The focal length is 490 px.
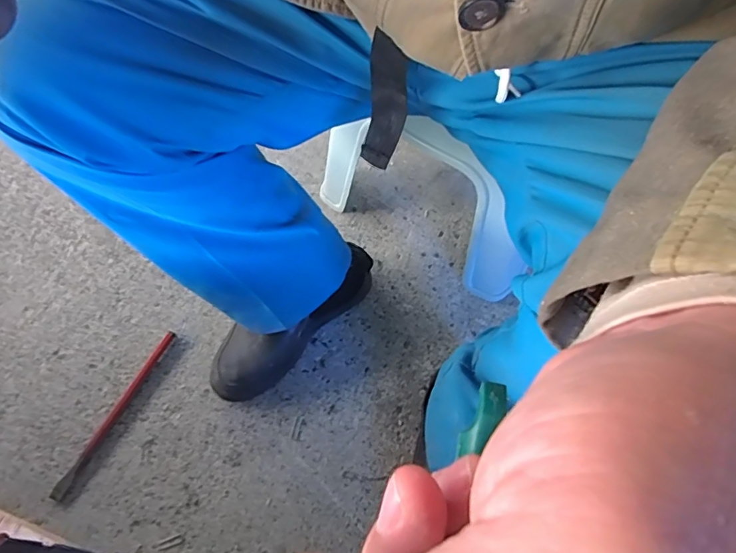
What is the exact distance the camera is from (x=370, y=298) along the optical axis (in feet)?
2.415

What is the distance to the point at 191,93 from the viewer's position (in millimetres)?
382

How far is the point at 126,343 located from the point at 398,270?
0.409 meters

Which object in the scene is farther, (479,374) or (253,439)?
(253,439)

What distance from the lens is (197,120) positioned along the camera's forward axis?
0.391 metres

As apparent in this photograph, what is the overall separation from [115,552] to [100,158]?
0.464m

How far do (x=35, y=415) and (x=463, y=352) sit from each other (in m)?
0.551

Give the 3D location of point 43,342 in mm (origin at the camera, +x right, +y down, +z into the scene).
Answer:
(-450, 91, 677)

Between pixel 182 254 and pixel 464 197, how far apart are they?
0.493m

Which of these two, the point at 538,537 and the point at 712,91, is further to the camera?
the point at 712,91

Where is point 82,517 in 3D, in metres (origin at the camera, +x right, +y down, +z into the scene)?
(-0.341, 0.288, 0.583)

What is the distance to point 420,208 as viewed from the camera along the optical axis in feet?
2.689

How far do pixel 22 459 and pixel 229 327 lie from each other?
0.292 metres

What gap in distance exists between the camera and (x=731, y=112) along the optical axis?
0.170 m

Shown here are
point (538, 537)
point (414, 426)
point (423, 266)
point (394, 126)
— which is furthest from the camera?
point (423, 266)

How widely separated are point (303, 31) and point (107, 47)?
143 millimetres

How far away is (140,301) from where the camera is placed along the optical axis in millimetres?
717

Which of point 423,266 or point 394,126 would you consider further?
point 423,266

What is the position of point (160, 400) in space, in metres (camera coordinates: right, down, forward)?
(-0.277, 0.165, 0.651)

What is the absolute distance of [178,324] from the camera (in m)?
0.702

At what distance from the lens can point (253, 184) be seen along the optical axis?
49.8 centimetres

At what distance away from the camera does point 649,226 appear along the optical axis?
0.468 ft

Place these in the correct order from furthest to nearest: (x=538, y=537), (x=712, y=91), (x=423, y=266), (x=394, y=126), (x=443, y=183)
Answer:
(x=443, y=183), (x=423, y=266), (x=394, y=126), (x=712, y=91), (x=538, y=537)
